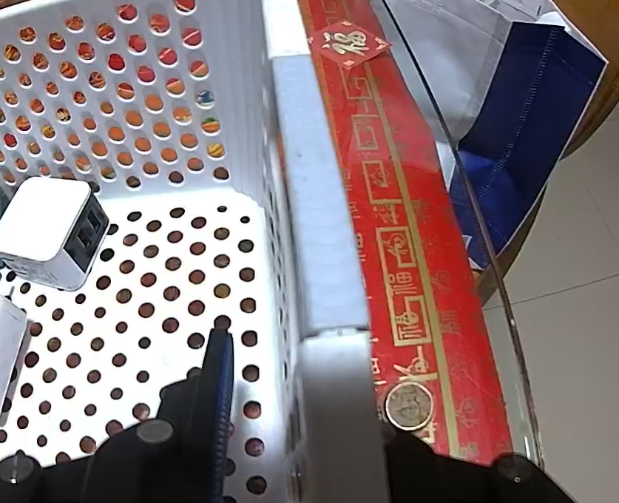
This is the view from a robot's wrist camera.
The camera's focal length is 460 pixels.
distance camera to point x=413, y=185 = 0.251 meters
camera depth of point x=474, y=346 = 0.204 meters
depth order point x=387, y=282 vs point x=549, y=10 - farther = Point x=549, y=10
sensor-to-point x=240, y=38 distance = 0.155 meters
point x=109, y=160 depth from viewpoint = 0.207 meters
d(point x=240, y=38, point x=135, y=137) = 0.076 meters
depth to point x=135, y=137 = 0.198 meters
